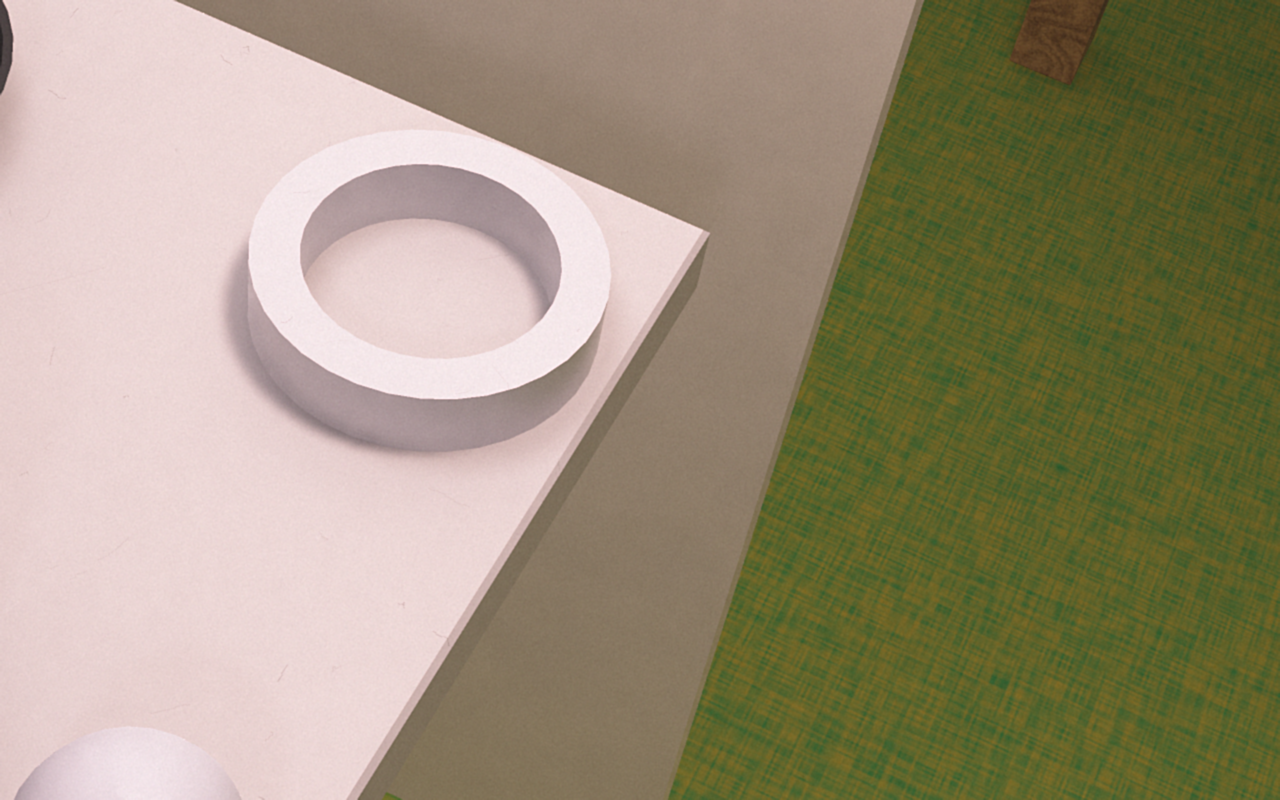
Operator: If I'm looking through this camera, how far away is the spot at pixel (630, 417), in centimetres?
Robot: 112.1 cm
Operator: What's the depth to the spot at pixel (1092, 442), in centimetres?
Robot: 179.0 cm
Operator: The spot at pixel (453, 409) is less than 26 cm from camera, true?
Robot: no
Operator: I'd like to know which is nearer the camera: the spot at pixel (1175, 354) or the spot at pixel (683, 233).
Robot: the spot at pixel (683, 233)
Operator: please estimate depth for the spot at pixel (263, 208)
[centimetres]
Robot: 65.3 cm
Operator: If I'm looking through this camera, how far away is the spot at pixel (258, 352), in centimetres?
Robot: 64.9 cm
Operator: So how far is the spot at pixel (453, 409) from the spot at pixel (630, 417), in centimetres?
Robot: 50.0 cm
